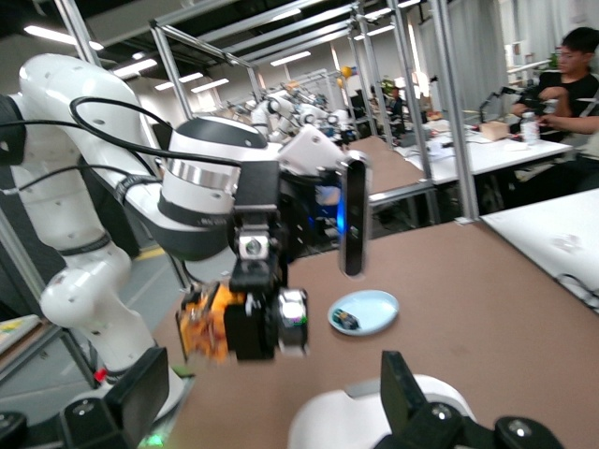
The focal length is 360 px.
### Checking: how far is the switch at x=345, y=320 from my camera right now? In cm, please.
94.1

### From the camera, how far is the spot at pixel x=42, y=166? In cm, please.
61.9

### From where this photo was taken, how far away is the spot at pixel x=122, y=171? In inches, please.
17.0

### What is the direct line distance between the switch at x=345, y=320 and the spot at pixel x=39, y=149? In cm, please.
74.6

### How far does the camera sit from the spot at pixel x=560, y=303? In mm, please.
817

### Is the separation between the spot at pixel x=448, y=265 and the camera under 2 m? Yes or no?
yes

